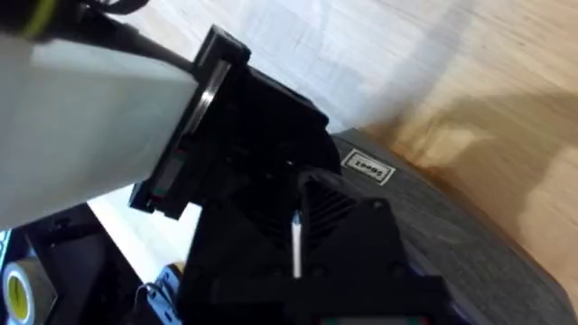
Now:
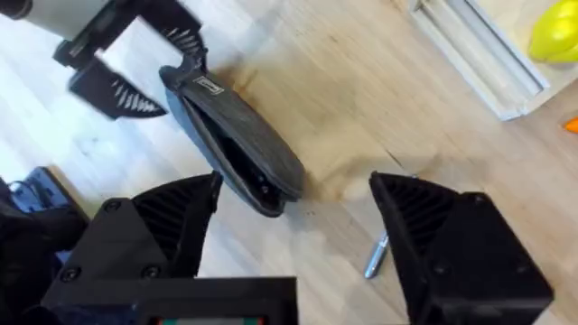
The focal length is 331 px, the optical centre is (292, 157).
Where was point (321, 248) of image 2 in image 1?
out of view
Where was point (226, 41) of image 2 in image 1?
[379, 78]
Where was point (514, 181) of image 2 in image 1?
out of view
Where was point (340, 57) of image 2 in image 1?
out of view
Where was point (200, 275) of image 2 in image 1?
out of view
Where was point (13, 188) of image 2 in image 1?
[146, 286]
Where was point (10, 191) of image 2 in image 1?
[145, 290]
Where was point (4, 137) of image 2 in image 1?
[132, 228]
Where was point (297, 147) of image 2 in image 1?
[545, 253]
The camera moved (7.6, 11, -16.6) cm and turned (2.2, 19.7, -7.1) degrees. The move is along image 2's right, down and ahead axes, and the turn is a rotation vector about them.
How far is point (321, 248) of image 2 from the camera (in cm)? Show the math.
In image 1: out of view, so can't triangulate
Estimated depth ≈ 43.7 cm
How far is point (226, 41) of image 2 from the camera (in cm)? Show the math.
In image 1: (379, 78)
Lens distortion: small
With the camera's turn undone = (379, 78) rotated by (-2.2, -19.7, 7.1) degrees = (271, 98)
Parallax in y = 98 − 41 = 57 px
Pixels from centre = 98 − 157 = -59 px
Depth = (focal length × move down − pixels from centre × move ahead) / parallax = (331 × 11 − (-59) × (-16.6)) / 57 = (3641 − 979.4) / 57 = 2661.6 / 57 = 46.7 cm
